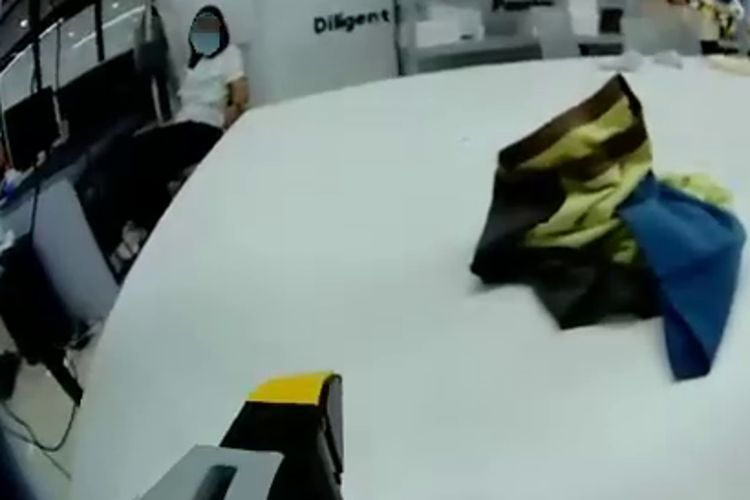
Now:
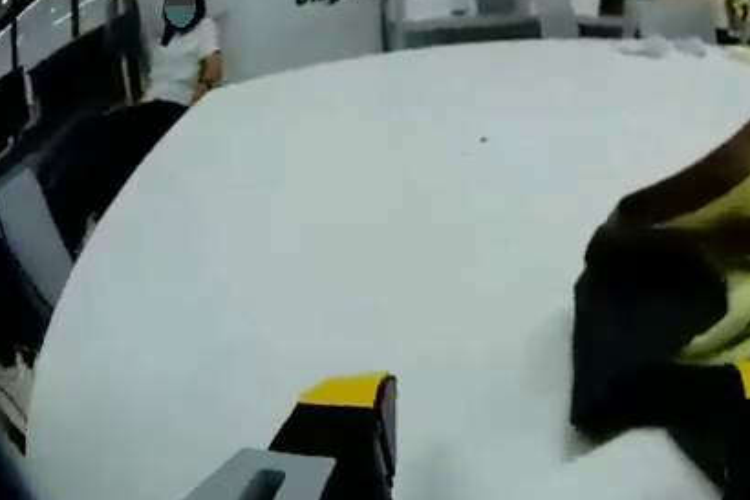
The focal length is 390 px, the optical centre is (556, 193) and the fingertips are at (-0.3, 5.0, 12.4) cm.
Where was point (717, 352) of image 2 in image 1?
[553, 237]
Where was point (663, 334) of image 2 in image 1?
[522, 223]
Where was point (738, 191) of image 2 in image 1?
[564, 141]
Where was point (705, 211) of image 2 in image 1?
[545, 155]
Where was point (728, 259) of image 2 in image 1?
[573, 186]
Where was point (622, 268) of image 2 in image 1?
[508, 194]
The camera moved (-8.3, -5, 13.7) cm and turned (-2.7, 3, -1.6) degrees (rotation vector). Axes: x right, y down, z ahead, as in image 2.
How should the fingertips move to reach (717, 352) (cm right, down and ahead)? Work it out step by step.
Same point in image 1: (553, 237)
Lens distortion: too large to triangulate
Depth by eye ≈ 14.6 cm
Right of the camera ≈ 6.9 cm
Down from the camera ≈ 6.8 cm
Offset = (right, down, depth) - fingertips = (6.9, 6.8, 14.6) - (-0.3, 5.0, 12.4) = (7.2, 1.8, 2.2) cm
Would closing now pinch that exact spot? no
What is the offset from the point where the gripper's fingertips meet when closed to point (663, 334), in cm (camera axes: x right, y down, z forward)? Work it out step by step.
Same point in image 1: (522, 223)
Lens distortion: small
With the camera's turn undone = (522, 223) rotated by (2.7, -3, 1.6) degrees = (501, 203)
Disparity in x = 501 - 663 = -162 px
Pixels from centre = 501 - 556 = -55 px
Depth = (focal length · move right - pixels from centre · move ahead) / disparity = (390 · (-8.3) - (-55) · 13.7) / (-162) = (-3237 - (-753.5)) / (-162) = -2483.5 / (-162) = 15.3 cm
Right of the camera ≈ 4.5 cm
Down from the camera ≈ 6.0 cm
Offset = (right, down, depth) - fingertips = (4.5, 6.0, 15.3) - (-0.3, 5.0, 12.4) = (4.8, 1.0, 2.9) cm
Would closing now pinch that exact spot? no
